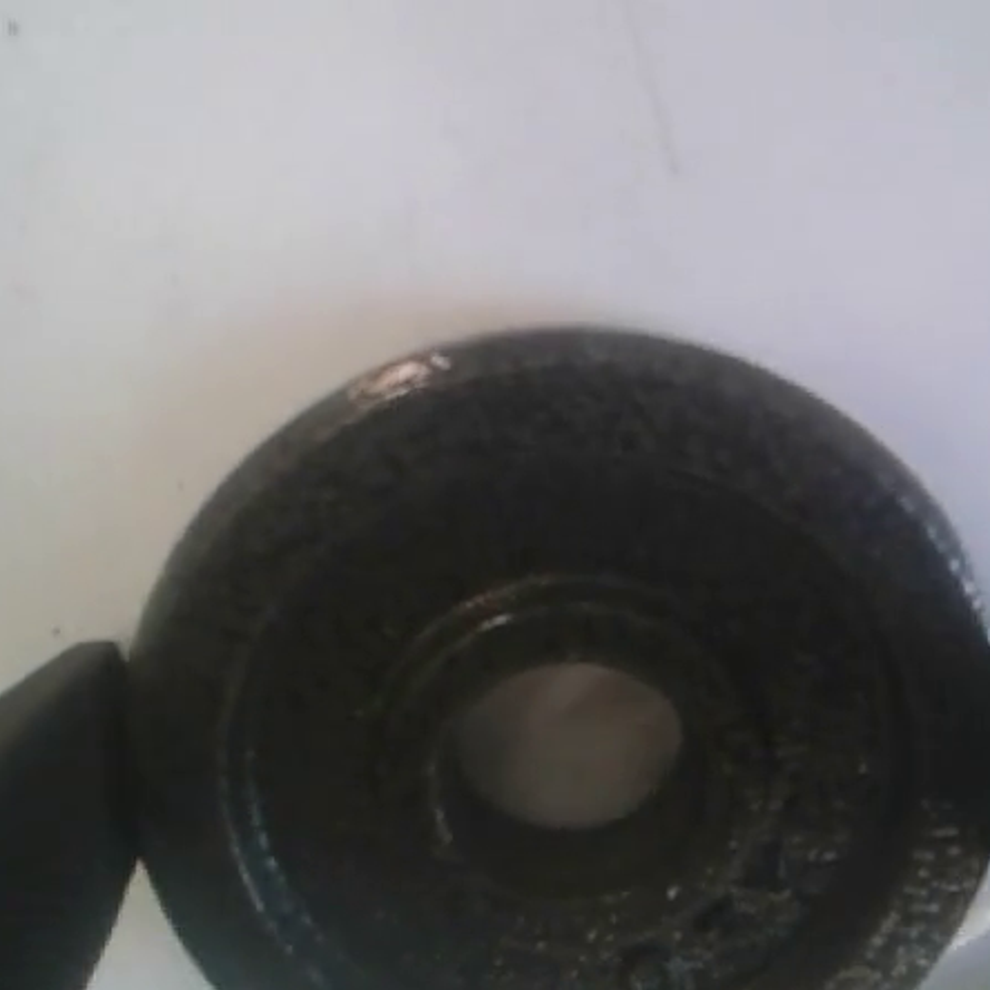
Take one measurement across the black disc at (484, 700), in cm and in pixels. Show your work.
True size ≈ 7.7 cm
Edges: (134, 700), (988, 700)
Size in the image = 988 - 134 = 854 px
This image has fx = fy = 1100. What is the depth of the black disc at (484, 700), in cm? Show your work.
Distance = focal length · true size / size in the image = 1100 · 7.7 / 854 = 9.9 cm
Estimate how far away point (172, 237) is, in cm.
10.2
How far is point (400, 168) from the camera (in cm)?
10.1
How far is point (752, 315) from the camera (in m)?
0.104
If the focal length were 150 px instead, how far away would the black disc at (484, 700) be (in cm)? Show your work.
Distance = focal length · true size / size in the image = 150 · 7.7 / 854 = 1.4 cm
